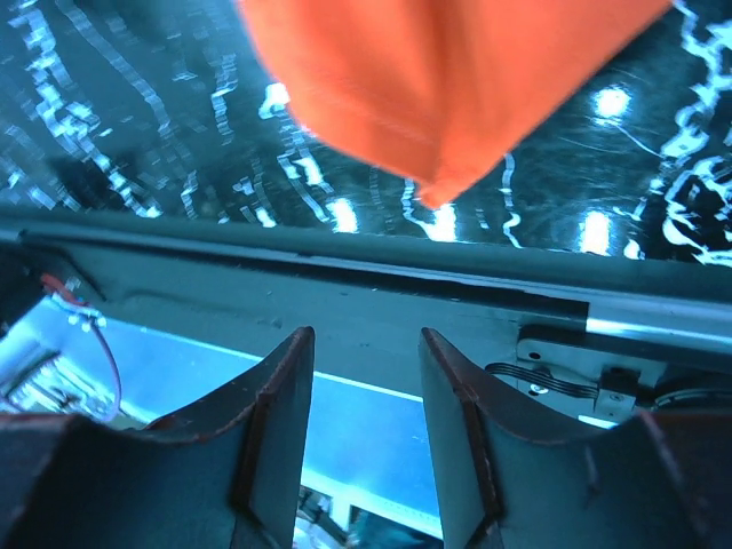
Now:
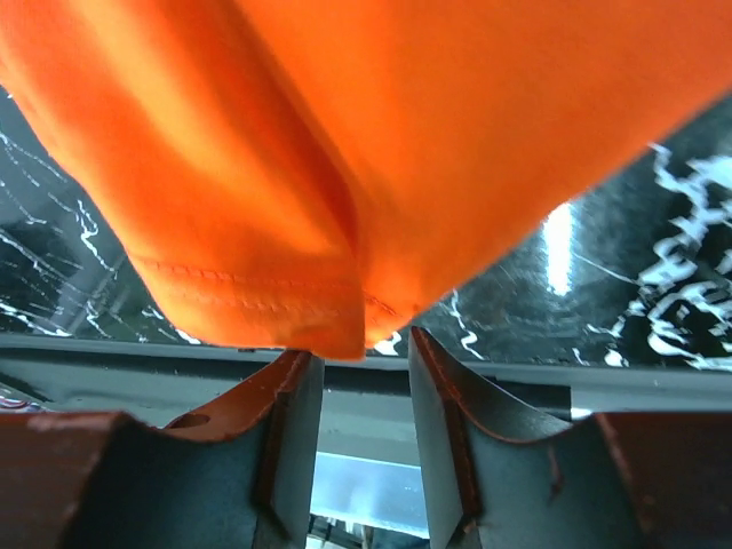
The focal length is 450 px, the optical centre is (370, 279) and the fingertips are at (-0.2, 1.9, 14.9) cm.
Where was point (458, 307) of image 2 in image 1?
[509, 181]
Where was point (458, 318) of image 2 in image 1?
[505, 196]
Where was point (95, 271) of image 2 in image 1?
[211, 135]
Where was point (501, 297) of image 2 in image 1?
[546, 172]
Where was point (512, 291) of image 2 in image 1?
[556, 164]
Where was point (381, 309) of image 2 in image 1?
[449, 170]
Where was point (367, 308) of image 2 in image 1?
[438, 165]
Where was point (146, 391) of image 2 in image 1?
[202, 292]
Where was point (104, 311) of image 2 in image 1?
[202, 184]
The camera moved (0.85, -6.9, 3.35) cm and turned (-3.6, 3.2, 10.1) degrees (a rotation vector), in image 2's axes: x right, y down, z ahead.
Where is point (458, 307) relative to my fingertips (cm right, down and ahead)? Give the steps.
In image 1: (509, 181)
Lens distortion: small
With the camera's turn undone = (509, 181) rotated by (3.6, -3.2, -10.1) degrees = (462, 132)
Disparity in y = 132 − 307 = -175 px
Pixels from centre = 132 − 279 = -147 px
Depth = (focal length × move down − pixels from centre × move ahead) / disparity = (450 × (-6.9) − (-147) × 3.35) / (-175) = (-3105 − (-492.45)) / (-175) = -2612.55 / (-175) = 14.9 cm
Right of the camera = (x − centre x) × depth / focal length = (458 − 370) × 14.9 / 450 = 2.9 cm
Down from the camera = (y − centre y) × depth / focal length = (307 − 279) × 14.9 / 450 = 0.9 cm
Offset = (right, down, depth) − fingertips = (2.9, 0.9, 14.9) − (-0.2, 1.9, 14.9) = (3.1, -1.0, 0.0) cm
Is that point where the fingertips would close? maybe
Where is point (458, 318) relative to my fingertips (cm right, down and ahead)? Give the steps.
In image 1: (505, 196)
Lens distortion: small
With the camera's turn undone = (505, 196) rotated by (3.6, -3.2, -10.1) degrees = (461, 148)
Disparity in y = 148 − 318 = -170 px
Pixels from centre = 148 − 279 = -131 px
Depth = (focal length × move down − pixels from centre × move ahead) / disparity = (450 × (-6.9) − (-131) × 3.35) / (-170) = (-3105 − (-438.85)) / (-170) = -2666.15 / (-170) = 15.7 cm
Right of the camera = (x − centre x) × depth / focal length = (458 − 370) × 15.7 / 450 = 3.1 cm
Down from the camera = (y − centre y) × depth / focal length = (318 − 279) × 15.7 / 450 = 1.4 cm
Offset = (right, down, depth) − fingertips = (3.1, 1.4, 15.7) − (-0.2, 1.9, 14.9) = (3.3, -0.5, 0.8) cm
Is that point where the fingertips would close? maybe
